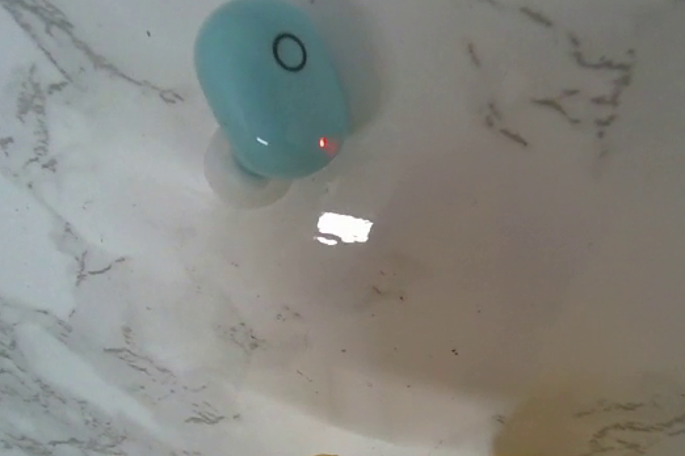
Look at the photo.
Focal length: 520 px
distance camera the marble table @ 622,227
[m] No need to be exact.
approximately 0.07m

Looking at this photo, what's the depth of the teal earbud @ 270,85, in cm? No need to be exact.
approximately 6cm

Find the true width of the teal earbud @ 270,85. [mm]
approximately 15mm

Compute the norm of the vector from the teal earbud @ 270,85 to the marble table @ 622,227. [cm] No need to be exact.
approximately 5cm

